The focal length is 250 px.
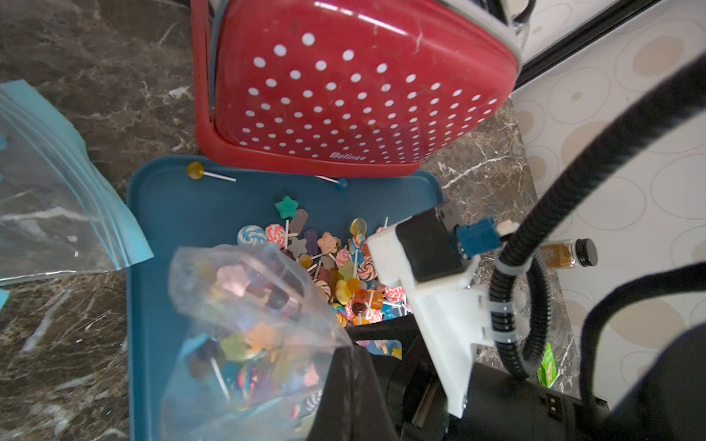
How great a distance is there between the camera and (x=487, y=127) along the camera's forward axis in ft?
1.668

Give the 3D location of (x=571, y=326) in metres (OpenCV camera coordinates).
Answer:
(0.521, 0.232, 0.578)

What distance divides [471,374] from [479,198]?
38.1 cm

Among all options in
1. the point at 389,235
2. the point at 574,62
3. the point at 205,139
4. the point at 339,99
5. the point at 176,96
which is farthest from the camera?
the point at 574,62

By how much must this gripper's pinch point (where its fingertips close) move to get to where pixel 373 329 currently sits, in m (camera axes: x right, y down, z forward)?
(0.018, 0.027, 0.093)

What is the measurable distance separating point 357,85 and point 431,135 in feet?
0.381

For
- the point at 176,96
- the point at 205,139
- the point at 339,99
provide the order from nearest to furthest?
the point at 339,99 → the point at 205,139 → the point at 176,96

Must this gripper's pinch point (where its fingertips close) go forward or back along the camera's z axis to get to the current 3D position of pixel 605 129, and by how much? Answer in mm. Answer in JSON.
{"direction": "back", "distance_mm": 24}

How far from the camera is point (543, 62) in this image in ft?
1.815

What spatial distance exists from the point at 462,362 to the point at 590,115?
657 millimetres

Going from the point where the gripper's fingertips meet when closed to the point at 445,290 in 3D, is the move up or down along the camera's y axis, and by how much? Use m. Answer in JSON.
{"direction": "up", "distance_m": 0.021}

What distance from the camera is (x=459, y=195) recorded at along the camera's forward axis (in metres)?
0.426

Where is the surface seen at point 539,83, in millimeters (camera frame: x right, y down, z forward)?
(453, -306, 586)

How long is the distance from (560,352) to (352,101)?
24.60 inches

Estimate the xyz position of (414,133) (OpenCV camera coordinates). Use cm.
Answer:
(6.2, -7.8, 23.7)

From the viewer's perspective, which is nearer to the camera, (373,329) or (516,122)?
(373,329)

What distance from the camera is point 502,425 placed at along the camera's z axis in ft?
0.377

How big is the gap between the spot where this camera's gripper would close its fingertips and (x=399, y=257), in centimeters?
5.0

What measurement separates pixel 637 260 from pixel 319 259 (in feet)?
2.104

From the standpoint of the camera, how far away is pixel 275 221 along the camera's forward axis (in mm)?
263

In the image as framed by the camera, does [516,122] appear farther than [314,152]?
Yes

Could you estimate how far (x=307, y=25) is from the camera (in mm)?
125

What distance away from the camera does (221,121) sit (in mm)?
197

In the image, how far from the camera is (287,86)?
15.8 cm

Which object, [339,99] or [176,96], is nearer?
[339,99]

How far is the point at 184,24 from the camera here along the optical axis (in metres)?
0.259

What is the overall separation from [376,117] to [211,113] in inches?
5.54
